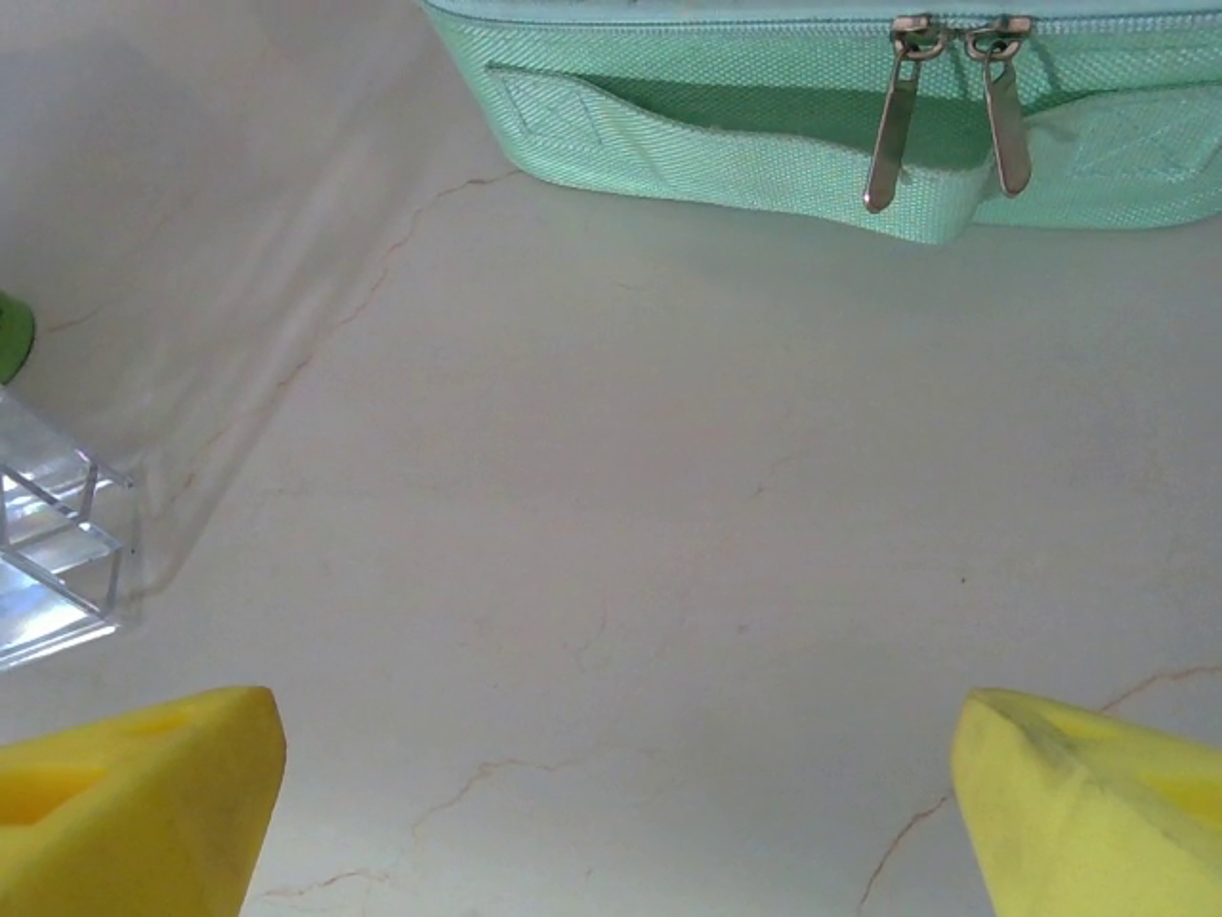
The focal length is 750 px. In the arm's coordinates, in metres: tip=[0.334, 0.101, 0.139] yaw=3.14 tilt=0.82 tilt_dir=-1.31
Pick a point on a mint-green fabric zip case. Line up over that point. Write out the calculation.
Mint-green fabric zip case: pixel (881, 115)
Spot straight below the gripper: (734, 713)
Offset right in the image ≈ 0.050 m
Offset up in the image ≈ 0.141 m
Image right, in the arm's axes = (cos(yaw), sin(yaw)) = (cos(3.14), sin(3.14)) = (-1.000, 0.002)
Image up, in the arm's axes = (-sin(yaw), cos(yaw)) = (-0.002, -1.000)
Move = offset right × image right + offset up × image up = 0.050 × (-1.000, 0.002) + 0.141 × (-0.002, -1.000) = (-0.050, -0.141) m
Target = tip + move = (0.334, 0.101) + (-0.050, -0.141) = (0.284, -0.040) m
Distance to move = √((-0.050)² + (-0.141)²) = 0.150 m
Lined up before moving (within 0.02 m)? 0.150 ≥ 0.02, so no
